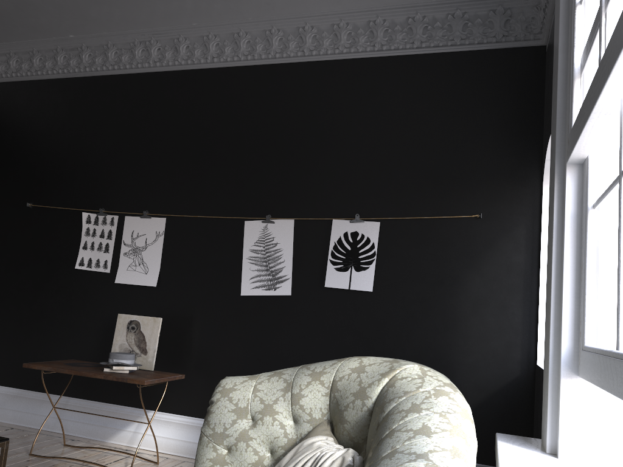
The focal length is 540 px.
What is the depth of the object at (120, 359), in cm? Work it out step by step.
Endpoints: (101, 363), (140, 365)
Real span ≈ 31.0 cm
Span in the image = √((140 − 101)² + (365 − 363)²) = 39 px
Depth = focal length × real span / span in the image = 540 × 31.0 / 39 = 429.2 cm
